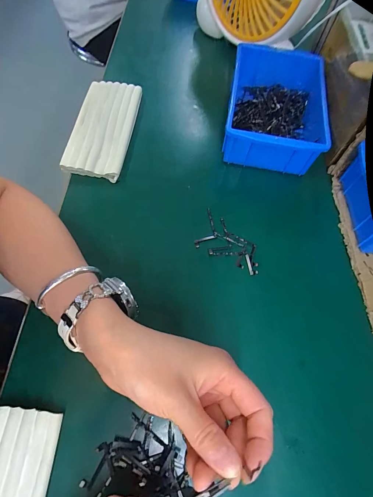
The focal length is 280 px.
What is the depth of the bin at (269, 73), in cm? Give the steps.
Edge pixels: (272, 48), (272, 171)
Actual size ≈ 18.4 cm
Size in pixels = 171 - 48 = 123 px
Distance from the camera = focal length · actual size / size in pixels = 280 · 18.4 / 123 = 41.9 cm
